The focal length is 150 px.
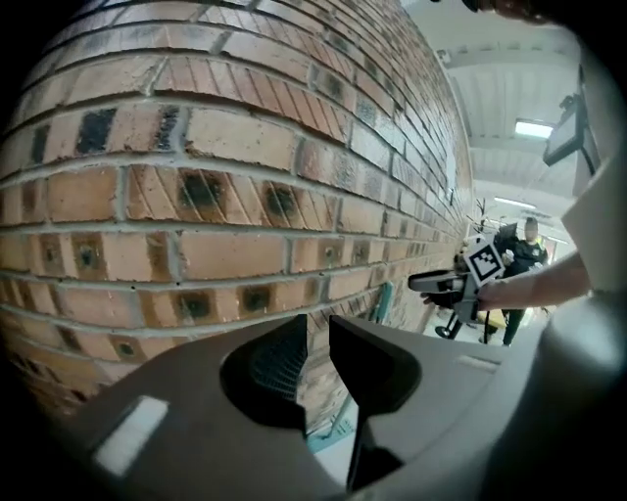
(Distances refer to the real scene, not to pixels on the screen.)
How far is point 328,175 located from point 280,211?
82 millimetres

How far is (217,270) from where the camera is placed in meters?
0.14

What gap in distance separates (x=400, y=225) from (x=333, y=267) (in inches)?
8.62

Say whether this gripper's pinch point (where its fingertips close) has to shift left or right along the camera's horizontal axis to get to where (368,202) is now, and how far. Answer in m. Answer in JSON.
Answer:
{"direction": "right", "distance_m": 0.084}

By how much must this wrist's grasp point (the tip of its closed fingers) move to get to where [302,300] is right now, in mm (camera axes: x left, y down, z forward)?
(28, 27, 102)

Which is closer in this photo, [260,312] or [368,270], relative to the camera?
[260,312]

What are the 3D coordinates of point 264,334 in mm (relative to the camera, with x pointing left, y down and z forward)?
(26, 44, 65)

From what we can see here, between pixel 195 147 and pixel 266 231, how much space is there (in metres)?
0.11

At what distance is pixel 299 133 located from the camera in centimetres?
14.7

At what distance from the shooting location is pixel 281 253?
6.89 inches

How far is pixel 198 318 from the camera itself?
0.13 metres

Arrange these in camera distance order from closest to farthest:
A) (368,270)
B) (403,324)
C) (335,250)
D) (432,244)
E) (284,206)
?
(284,206) < (335,250) < (368,270) < (432,244) < (403,324)

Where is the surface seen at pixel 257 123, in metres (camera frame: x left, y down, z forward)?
(0.061, -0.128, 0.120)

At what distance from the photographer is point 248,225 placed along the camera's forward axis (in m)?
0.14

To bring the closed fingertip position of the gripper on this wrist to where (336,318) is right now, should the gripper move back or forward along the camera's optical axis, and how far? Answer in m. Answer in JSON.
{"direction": "back", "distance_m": 0.018}

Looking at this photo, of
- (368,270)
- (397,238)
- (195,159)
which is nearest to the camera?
(195,159)

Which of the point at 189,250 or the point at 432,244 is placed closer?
the point at 189,250

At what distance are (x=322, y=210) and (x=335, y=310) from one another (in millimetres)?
185

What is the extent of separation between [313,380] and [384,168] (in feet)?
1.68

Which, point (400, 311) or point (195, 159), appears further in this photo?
point (400, 311)

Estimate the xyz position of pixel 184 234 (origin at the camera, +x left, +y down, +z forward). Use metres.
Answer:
(0.123, -0.012, 0.112)

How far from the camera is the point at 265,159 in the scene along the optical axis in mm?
136

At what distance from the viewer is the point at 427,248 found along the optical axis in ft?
1.73

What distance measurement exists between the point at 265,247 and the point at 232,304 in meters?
0.08

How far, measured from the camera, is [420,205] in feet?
1.27

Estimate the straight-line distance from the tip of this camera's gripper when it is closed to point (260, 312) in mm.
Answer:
111

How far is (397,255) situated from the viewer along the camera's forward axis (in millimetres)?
357
